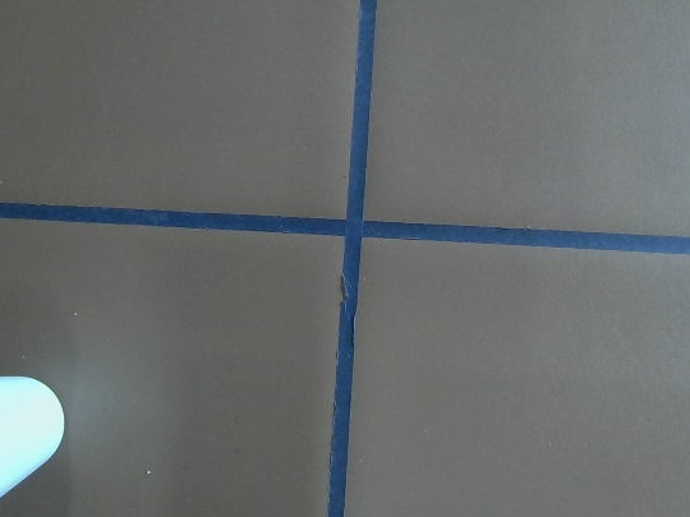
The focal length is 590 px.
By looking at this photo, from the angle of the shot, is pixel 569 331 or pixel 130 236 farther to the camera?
pixel 130 236

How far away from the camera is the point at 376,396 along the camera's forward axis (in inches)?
13.89

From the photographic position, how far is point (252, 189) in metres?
0.364

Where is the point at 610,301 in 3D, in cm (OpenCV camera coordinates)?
(15.6, 2.6, 34.5)

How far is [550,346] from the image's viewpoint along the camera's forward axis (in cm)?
34.6

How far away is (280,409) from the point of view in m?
0.357

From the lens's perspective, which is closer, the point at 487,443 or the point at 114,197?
the point at 487,443

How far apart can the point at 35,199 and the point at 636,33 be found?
0.382 m

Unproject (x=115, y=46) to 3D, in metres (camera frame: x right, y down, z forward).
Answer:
(-0.143, -0.133, 0.374)

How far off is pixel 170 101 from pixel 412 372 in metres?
0.223

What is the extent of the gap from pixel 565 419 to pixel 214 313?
0.719ft

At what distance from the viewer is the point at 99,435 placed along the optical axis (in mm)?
365

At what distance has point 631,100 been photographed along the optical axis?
13.74 inches

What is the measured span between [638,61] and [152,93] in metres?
0.295

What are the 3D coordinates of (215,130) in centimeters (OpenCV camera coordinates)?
(-8.0, -7.9, 36.7)

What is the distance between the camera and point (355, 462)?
35.2 centimetres

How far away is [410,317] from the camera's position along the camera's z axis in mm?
353

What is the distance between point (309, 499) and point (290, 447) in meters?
0.033

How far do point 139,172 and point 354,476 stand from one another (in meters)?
0.227

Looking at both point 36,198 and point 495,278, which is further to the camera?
point 36,198

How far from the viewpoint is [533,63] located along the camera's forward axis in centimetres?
35.4
